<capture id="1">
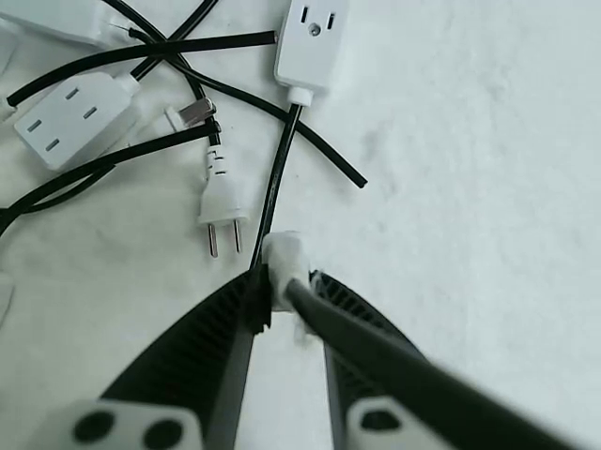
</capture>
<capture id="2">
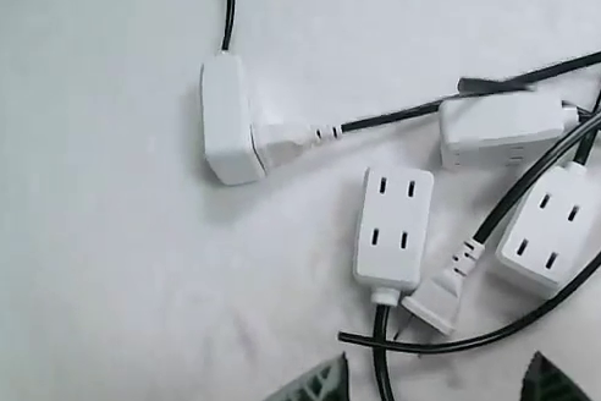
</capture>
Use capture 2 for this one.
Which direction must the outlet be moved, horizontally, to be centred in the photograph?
Left.
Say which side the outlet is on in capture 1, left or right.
Left.
